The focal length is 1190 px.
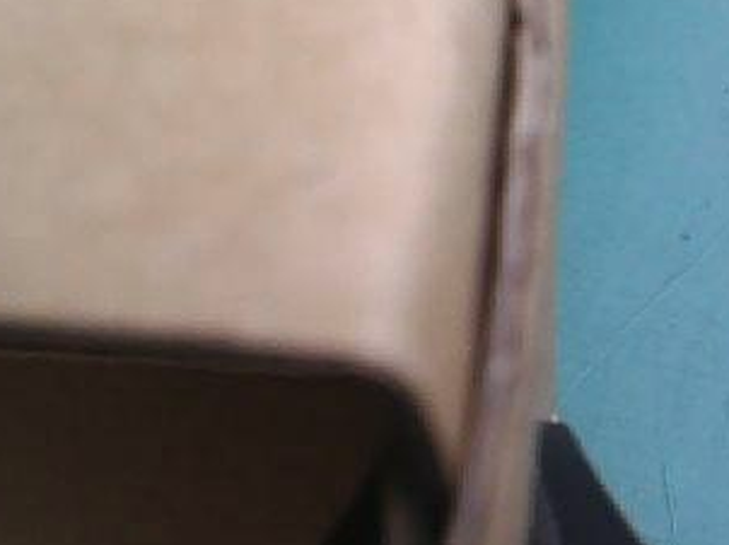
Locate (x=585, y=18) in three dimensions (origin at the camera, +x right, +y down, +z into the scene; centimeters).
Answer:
(5.2, -6.0, 27.4)

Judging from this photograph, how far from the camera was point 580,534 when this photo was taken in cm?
9.5

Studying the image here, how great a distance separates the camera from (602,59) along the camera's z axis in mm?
268

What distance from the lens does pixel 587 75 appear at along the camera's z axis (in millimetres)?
267

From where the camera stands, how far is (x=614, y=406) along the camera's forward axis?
0.24m

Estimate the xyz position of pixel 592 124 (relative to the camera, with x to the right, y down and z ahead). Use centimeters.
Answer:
(5.1, -3.3, 26.2)

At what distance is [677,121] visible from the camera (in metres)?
0.26

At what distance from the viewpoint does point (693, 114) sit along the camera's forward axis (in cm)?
26.0

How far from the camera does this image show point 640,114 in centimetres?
26.1

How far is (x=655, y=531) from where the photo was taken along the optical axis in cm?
22.5

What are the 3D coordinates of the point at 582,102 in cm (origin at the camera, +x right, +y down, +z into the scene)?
(4.9, -3.8, 26.4)

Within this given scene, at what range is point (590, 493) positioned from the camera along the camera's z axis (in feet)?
0.34

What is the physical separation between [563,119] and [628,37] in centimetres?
3.0
